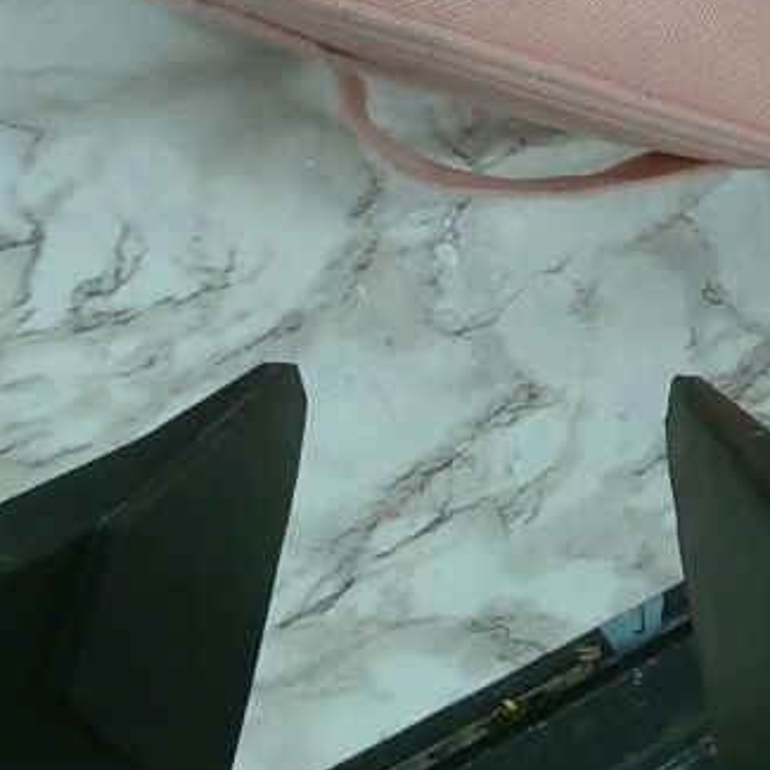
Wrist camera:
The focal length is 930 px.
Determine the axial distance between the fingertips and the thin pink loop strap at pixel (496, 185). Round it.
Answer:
14 cm.
